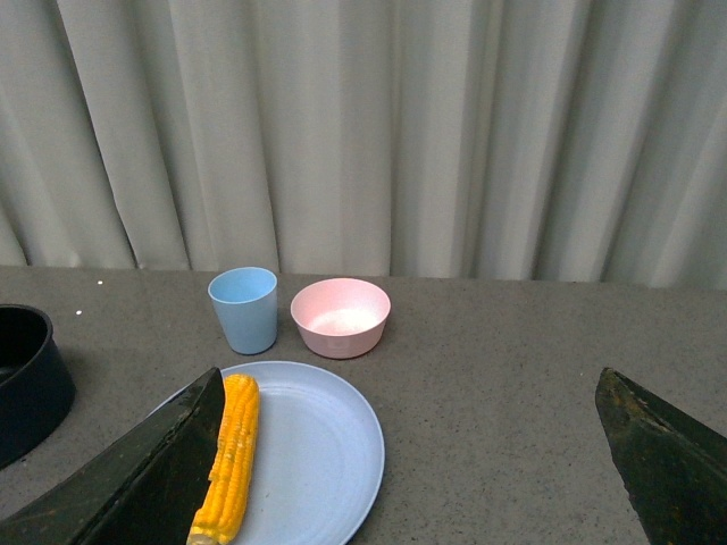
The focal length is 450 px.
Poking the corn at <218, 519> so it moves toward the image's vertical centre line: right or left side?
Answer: Left
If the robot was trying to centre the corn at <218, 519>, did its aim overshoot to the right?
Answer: Yes
